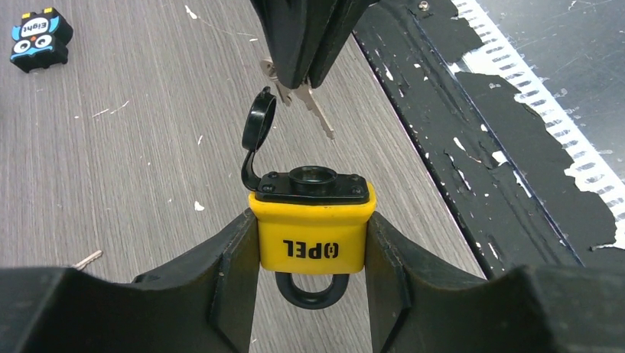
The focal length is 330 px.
The camera sees the surface at (496, 40) at a depth of 12.4 inches.
The front-to-back separation from the surface at (323, 247) back to the surface at (196, 115) is 7.5 inches.
The actual distance between the surface at (496, 40) and the surface at (11, 20) is close to 21.6 inches.
Comparing how far the surface at (11, 20) and the surface at (125, 254) are from the camera, the nearer is the surface at (125, 254).
In this image, the depth of the surface at (428, 267) is roughly 3.2 inches.
From the lens, the surface at (106, 202) is about 11.6 inches away.
